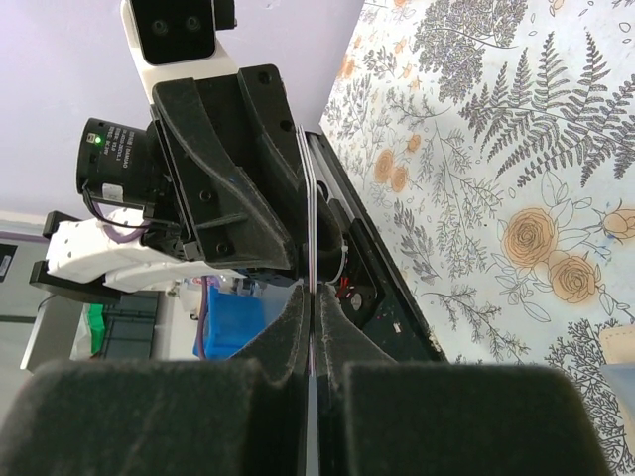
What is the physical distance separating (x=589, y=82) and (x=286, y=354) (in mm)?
257

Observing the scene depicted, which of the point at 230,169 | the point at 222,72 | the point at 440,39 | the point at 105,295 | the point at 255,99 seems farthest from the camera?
the point at 105,295

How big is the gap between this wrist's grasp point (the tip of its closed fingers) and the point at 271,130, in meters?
0.093

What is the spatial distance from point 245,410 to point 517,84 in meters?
0.320

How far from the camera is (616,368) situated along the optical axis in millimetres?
187

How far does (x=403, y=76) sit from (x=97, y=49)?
1.452 feet

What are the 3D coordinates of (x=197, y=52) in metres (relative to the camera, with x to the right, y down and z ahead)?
(-0.069, -0.109, 0.222)

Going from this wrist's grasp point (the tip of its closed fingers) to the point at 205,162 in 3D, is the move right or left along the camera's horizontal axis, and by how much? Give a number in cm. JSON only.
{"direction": "left", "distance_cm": 5.1}

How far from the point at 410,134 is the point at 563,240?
0.690ft

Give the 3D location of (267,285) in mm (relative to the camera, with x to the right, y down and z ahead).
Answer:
(-106, 90, 817)

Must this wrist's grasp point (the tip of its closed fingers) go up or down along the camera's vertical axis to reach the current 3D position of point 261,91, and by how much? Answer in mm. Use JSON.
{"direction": "up", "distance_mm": 101}

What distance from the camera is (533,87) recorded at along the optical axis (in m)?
0.269

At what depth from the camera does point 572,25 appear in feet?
0.812

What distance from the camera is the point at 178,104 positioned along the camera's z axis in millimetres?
194

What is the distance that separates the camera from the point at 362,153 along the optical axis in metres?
0.501

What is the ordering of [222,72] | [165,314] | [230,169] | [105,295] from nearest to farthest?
[230,169], [222,72], [105,295], [165,314]

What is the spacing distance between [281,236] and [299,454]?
0.103m

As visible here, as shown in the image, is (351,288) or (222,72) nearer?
(222,72)

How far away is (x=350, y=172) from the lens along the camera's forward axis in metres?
0.524

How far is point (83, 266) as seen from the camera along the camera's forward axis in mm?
438

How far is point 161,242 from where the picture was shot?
0.356 metres

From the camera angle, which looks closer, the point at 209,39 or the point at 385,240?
the point at 209,39

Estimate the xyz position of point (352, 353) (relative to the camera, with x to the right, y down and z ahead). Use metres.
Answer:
(0.007, 0.024, 0.082)

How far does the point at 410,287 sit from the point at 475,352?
0.315ft

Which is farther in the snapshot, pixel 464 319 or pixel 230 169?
pixel 464 319

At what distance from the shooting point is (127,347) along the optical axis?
8.499 ft

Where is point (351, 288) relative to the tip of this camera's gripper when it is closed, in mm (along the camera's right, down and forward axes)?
(41, 35, 313)
